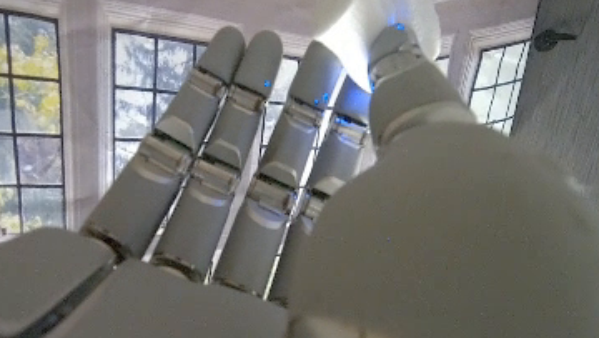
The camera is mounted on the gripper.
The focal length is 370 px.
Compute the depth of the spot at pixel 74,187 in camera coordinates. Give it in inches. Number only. 19.1
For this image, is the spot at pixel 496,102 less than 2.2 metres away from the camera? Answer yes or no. Yes.
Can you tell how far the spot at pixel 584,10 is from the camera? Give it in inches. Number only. 68.2
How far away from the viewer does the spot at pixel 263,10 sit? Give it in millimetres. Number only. 576
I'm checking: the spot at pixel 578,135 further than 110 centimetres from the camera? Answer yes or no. Yes.
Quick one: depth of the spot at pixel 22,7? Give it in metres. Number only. 0.418
